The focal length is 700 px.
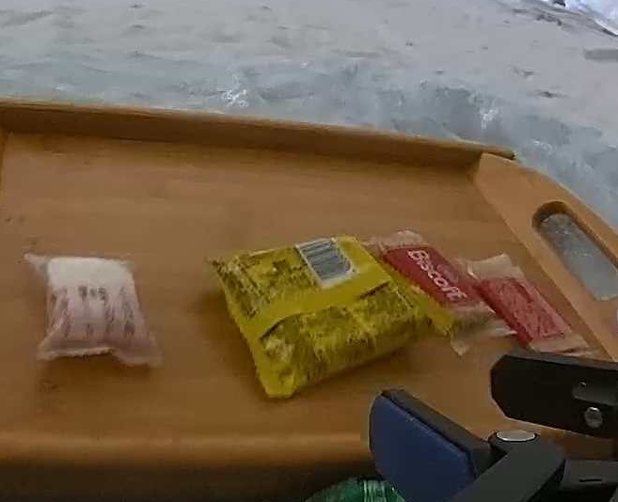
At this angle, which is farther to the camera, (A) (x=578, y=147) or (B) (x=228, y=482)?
(A) (x=578, y=147)

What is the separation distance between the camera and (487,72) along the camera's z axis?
0.759 m

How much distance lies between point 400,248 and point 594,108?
517 mm

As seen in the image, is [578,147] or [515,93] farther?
[515,93]

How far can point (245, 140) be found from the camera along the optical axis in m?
0.411

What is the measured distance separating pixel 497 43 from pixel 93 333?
0.815 meters

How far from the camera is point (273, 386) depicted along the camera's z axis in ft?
0.830

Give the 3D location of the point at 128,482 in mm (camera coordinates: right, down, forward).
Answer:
(-51, 69, 194)

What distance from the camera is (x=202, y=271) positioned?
0.305m

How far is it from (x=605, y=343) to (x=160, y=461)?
0.785ft

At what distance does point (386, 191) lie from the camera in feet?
1.353

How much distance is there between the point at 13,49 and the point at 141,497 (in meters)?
0.404

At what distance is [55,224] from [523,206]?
273mm

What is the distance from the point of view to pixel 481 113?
510 mm

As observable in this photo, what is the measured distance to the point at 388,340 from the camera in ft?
0.914

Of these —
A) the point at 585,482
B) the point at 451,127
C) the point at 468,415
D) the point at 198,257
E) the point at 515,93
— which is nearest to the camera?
the point at 585,482

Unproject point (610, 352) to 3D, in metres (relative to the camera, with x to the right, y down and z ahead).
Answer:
(0.154, 0.051, 0.329)

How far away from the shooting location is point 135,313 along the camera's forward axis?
9.87 inches

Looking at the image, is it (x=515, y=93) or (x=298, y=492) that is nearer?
(x=298, y=492)

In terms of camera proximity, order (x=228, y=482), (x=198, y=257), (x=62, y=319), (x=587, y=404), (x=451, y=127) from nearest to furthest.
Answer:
(x=587, y=404), (x=228, y=482), (x=62, y=319), (x=198, y=257), (x=451, y=127)

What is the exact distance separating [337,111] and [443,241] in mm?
171

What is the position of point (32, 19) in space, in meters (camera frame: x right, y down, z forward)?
(-0.237, -0.205, 0.558)

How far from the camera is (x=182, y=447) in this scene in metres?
0.200
